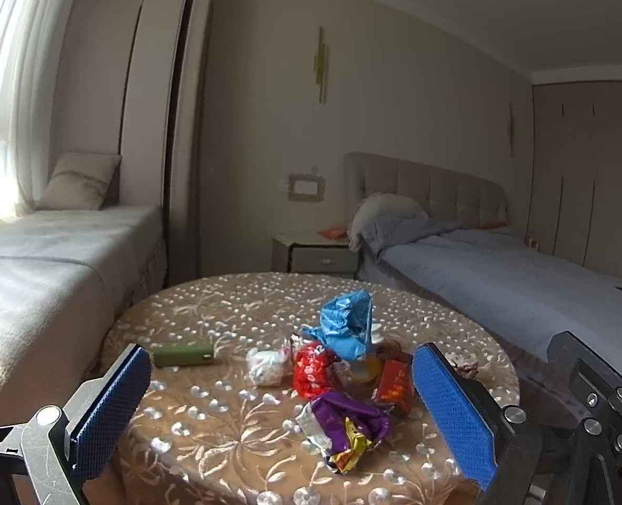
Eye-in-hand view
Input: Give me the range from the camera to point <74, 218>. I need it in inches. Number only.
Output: 36
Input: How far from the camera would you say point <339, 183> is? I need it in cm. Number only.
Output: 234
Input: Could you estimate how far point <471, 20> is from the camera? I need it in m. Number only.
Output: 2.21
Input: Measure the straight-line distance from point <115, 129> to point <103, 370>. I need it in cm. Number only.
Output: 154
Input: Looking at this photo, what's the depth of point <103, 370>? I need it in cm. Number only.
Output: 37
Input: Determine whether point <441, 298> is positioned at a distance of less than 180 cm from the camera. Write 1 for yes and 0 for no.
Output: 1
